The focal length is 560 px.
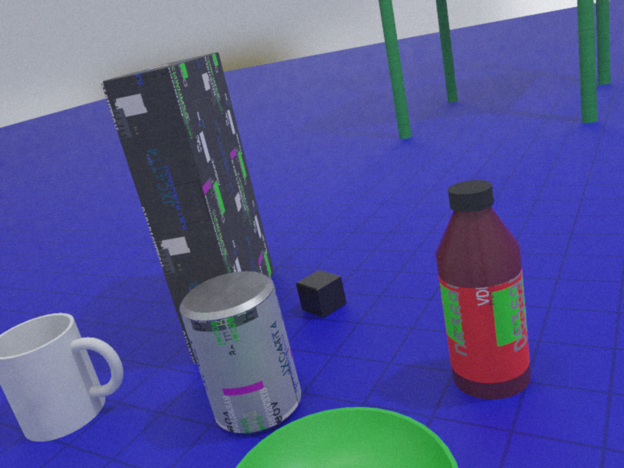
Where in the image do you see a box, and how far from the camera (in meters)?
(189, 172), 0.484 meters

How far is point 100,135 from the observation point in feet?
8.685

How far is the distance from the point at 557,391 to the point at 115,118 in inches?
16.09

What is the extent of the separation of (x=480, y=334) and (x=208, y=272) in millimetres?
247

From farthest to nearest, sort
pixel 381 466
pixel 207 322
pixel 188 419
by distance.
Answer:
pixel 188 419, pixel 207 322, pixel 381 466

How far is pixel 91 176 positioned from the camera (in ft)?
5.446

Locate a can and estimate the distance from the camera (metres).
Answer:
(242, 351), 0.410 metres

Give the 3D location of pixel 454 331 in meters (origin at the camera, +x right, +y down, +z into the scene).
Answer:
(0.105, 0.072, 0.416)

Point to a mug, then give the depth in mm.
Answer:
[54, 376], 474 mm

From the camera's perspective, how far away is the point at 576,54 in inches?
75.51

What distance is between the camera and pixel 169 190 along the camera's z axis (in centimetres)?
49.1

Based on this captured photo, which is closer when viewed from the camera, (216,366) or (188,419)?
(216,366)

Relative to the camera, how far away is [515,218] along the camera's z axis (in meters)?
0.728

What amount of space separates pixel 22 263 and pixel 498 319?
0.876 m

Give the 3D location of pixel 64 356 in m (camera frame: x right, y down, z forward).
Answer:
(-0.211, 0.105, 0.479)

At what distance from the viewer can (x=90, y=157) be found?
6.691ft

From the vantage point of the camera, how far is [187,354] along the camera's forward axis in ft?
1.889

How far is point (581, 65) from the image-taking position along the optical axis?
1.051 metres

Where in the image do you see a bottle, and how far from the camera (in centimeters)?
[483, 296], 39.0 centimeters

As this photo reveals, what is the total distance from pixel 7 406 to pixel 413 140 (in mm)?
944

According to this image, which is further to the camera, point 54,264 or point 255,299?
point 54,264
